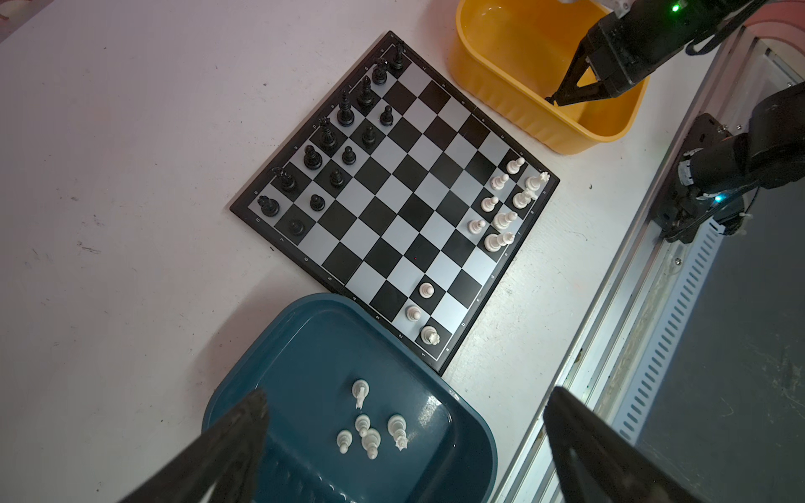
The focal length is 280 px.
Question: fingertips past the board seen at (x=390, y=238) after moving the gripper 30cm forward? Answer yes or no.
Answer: Yes

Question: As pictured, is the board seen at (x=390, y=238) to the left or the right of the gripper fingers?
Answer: left

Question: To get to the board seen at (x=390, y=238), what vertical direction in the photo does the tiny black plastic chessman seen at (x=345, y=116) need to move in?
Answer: down

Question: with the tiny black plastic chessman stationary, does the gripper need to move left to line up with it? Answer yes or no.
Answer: Yes

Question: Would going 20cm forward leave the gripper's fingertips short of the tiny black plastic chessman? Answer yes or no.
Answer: Yes

